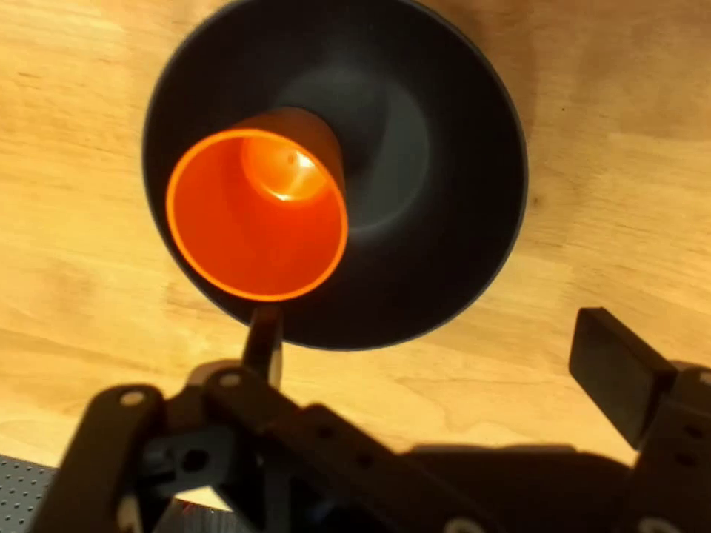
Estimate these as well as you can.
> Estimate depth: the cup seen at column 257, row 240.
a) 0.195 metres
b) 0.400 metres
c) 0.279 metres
c)
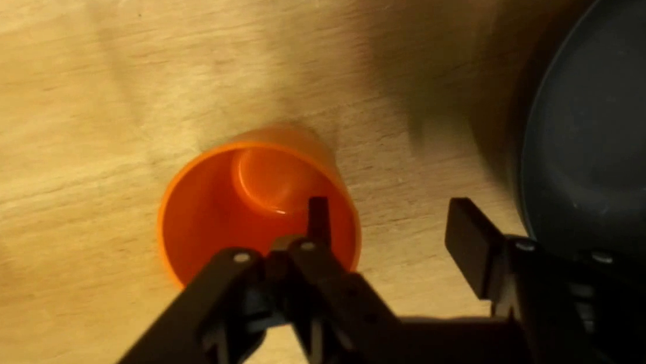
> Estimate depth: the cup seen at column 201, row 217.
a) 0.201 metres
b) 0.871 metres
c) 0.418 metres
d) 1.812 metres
a)
